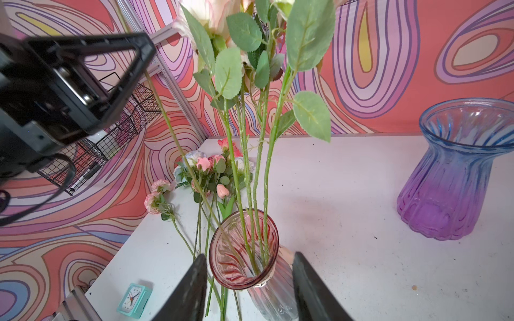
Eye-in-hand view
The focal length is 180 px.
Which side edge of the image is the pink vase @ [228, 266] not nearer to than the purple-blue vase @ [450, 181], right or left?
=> right
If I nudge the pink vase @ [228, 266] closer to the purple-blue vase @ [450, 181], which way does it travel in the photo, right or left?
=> right
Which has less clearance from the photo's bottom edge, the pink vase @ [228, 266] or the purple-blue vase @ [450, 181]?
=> the pink vase
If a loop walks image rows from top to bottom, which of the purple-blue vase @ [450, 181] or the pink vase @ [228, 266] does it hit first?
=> the purple-blue vase
